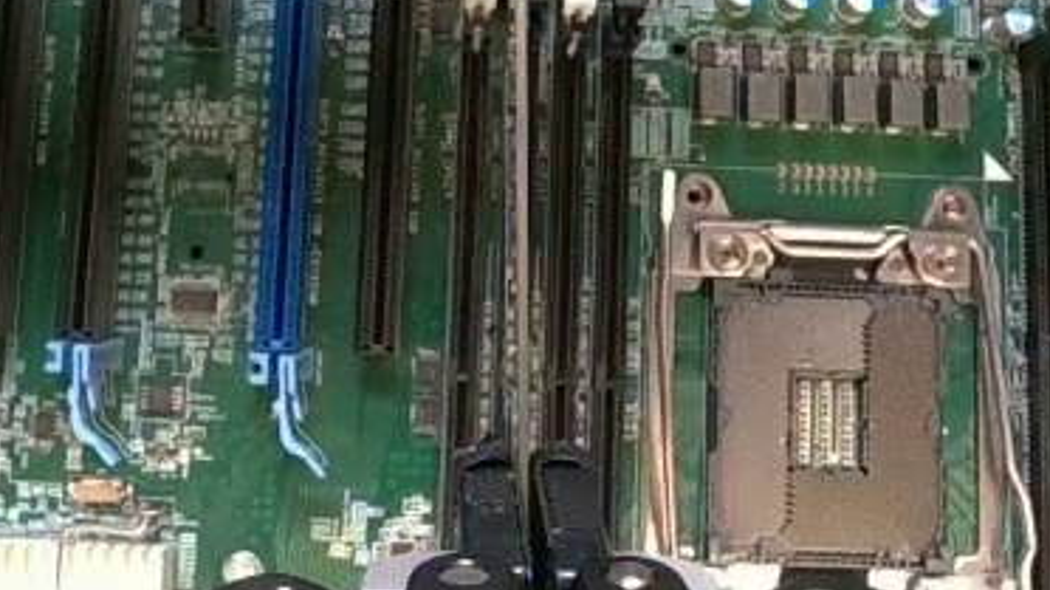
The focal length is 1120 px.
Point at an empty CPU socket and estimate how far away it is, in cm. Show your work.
Position in the image: (834, 407)
Endpoints: (714, 422), (939, 431)
Apparent size = √((939 − 714)² + (431 − 422)²) = 225 px
Actual size ≈ 4.8 cm
Depth = focal length × actual size ÷ apparent size = 1120 × 4.8 ÷ 225 = 23.9 cm
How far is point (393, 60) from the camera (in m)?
0.233
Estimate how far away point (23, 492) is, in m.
0.229
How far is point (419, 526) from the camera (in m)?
0.229
